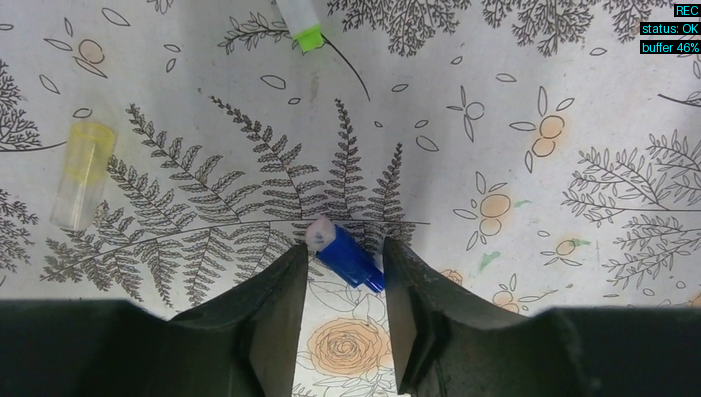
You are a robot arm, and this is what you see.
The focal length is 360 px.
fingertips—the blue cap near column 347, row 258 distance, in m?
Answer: 0.006
